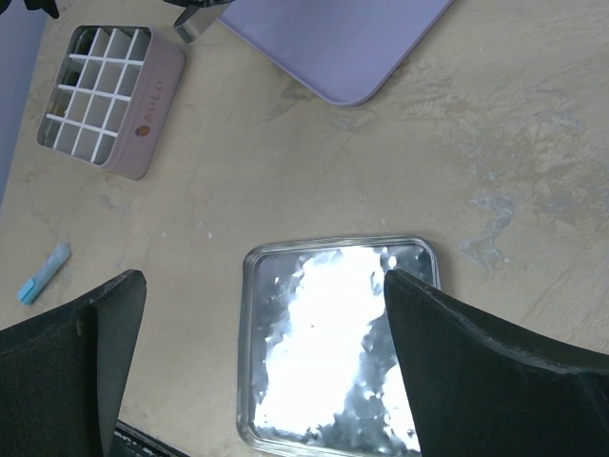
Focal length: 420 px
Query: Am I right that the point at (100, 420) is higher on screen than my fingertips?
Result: No.
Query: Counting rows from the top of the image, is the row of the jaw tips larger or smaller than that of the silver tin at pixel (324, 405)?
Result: The row number is smaller for the jaw tips.
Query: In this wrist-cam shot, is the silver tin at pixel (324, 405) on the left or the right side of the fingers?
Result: Confirmed: right.
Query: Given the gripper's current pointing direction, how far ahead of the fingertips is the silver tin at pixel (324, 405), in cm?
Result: I'd say 2.7 cm.
